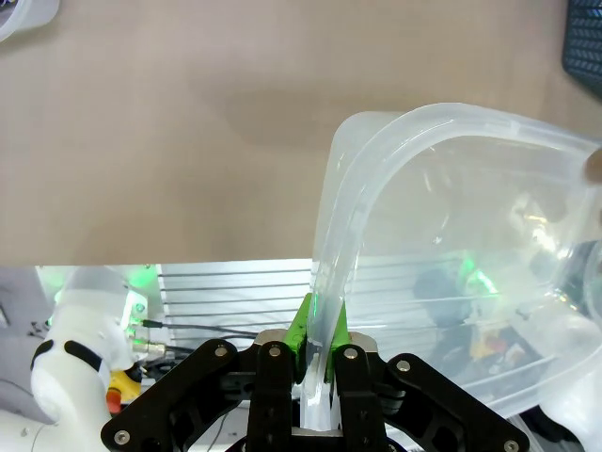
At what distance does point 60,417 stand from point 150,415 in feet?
1.16

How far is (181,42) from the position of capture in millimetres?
278

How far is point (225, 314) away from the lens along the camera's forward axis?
60.6 cm

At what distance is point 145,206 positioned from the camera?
1.130ft

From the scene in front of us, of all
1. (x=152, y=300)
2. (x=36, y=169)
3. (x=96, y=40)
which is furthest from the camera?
(x=152, y=300)

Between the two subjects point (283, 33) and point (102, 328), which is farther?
point (102, 328)

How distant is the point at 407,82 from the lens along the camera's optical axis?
338 millimetres

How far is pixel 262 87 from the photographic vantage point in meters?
0.31

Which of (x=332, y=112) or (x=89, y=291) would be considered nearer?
(x=332, y=112)

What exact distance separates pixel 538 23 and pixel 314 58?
0.33 meters

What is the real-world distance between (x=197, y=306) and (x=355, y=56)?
0.48m

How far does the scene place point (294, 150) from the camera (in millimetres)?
351

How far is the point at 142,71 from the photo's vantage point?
11.07 inches

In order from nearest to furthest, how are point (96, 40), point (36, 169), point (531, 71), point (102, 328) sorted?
point (96, 40) → point (36, 169) → point (531, 71) → point (102, 328)

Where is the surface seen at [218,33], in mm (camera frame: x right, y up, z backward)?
(-78, 188, -281)

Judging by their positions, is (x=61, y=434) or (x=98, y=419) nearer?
(x=61, y=434)

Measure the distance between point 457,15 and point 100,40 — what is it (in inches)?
15.15

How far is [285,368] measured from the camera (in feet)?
0.33

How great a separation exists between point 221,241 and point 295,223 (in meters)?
0.09

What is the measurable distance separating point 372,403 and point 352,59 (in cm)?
32.3

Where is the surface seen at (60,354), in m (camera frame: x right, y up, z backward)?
(-0.310, -0.159, -0.342)

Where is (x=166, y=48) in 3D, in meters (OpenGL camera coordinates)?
(-0.129, 0.174, -0.276)

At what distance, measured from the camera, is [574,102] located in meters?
0.39
